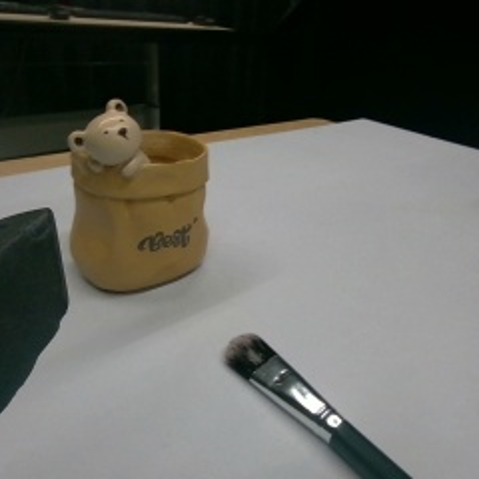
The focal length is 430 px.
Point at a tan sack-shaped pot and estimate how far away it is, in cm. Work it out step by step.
Location: (142, 214)
Opposite edges: (75, 196), (205, 193)
Size in the image = sqrt((205 - 75)^2 + (196 - 193)^2) = 130 px
Physical size: about 7.2 cm
Distance from the camera = focal length * physical size / size in the image = 430 * 7.2 / 130 = 23.8 cm
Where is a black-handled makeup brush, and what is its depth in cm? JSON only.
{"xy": [310, 406], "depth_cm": 18.6}
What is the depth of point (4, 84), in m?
1.834
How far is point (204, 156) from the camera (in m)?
0.249
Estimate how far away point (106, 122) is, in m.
0.208
